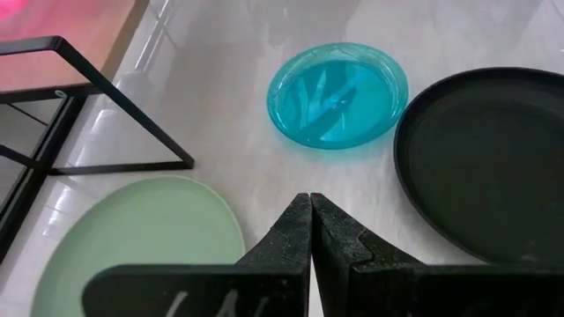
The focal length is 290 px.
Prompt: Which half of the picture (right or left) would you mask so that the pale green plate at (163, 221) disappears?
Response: Left

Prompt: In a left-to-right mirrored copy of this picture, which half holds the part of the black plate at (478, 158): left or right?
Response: Left

